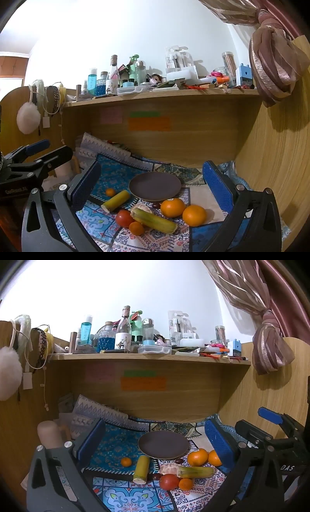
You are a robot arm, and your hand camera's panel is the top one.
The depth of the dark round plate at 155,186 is 42.2 cm.
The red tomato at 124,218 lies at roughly 22.2 cm from the camera.
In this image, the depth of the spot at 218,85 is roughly 27.9 cm.
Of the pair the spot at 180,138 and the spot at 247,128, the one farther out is the spot at 180,138.
